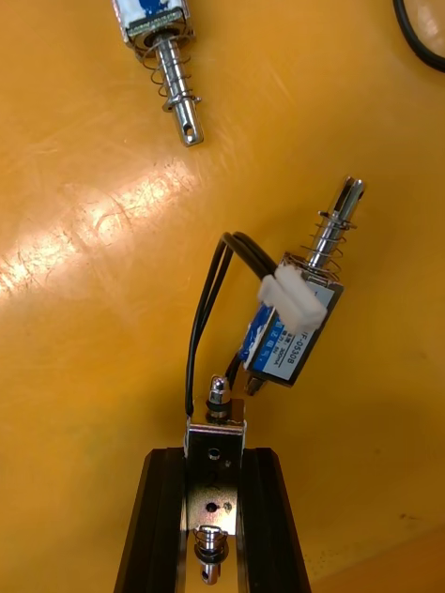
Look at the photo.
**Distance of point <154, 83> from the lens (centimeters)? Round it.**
The depth is 9 cm.

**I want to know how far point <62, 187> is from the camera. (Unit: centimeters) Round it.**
That's 10 cm.

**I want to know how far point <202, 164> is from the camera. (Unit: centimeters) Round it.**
10 cm, roughly.

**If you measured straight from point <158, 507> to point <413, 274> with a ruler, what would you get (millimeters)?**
My estimate is 87 mm.

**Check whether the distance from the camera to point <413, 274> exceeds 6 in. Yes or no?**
no

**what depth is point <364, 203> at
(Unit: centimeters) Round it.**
10 cm.

